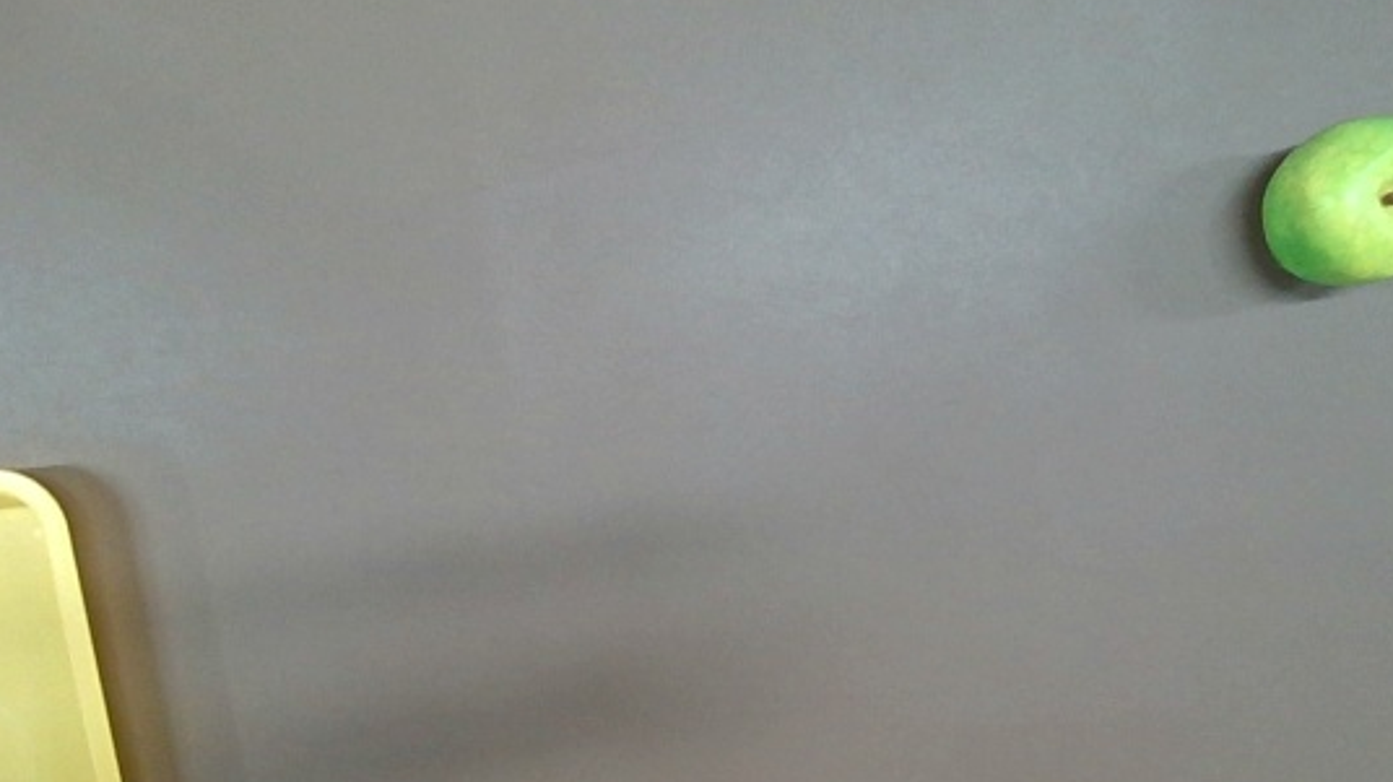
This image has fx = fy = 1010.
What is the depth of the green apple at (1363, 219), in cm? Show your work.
True size ≈ 7.9 cm
Endpoints: (1345, 124), (1376, 282)
Apparent size = √((1376 - 1345)² + (282 - 124)²) = 161 px
Distance = focal length × true size / apparent size = 1010 × 7.9 / 161 = 49.6 cm
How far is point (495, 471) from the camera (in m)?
0.58
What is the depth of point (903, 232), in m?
0.55
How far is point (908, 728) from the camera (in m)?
0.60
